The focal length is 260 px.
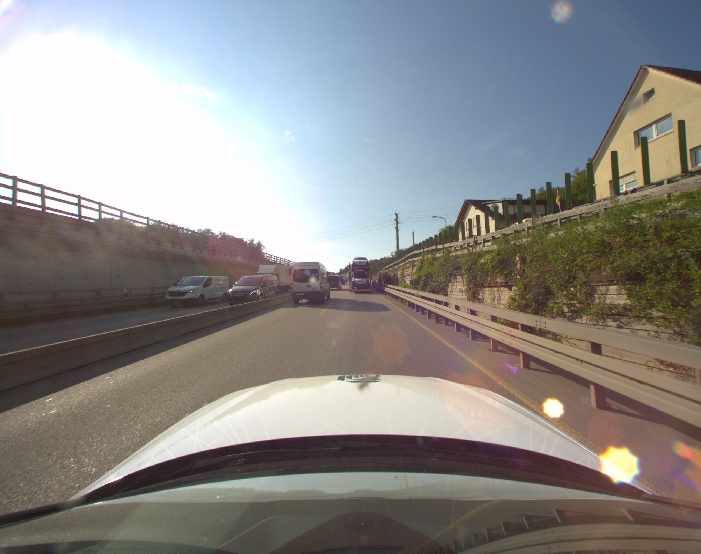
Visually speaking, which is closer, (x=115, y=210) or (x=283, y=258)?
(x=115, y=210)

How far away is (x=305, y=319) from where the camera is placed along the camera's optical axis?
32.5 feet

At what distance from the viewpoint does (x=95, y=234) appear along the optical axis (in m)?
15.3

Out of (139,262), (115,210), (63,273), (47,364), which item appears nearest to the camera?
(47,364)

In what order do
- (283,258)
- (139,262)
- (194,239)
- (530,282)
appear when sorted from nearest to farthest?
(530,282) → (139,262) → (194,239) → (283,258)

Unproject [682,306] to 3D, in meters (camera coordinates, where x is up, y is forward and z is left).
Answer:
(-0.40, 3.35, -4.17)

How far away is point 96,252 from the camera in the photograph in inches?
633

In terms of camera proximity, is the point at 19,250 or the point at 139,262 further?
the point at 139,262

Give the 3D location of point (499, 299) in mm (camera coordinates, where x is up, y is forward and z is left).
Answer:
(-734, 7962, -4358)

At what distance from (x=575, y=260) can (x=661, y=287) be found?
1313mm

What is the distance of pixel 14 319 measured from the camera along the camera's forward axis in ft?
36.9

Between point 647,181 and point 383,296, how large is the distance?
16.4 metres

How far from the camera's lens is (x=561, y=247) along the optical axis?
5.35m

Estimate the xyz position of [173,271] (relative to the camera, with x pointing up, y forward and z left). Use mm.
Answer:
(343, 23056, 16020)

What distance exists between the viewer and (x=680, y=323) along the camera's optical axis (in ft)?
11.2

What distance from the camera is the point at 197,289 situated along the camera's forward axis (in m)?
16.2

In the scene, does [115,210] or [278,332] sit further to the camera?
[115,210]

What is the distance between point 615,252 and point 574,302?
1.20 m

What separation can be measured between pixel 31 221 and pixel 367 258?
21.6m

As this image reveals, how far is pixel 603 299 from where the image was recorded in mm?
4607

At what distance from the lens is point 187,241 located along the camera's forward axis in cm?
2352

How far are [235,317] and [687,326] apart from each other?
11.6 metres

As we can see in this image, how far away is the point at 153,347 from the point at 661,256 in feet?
31.0
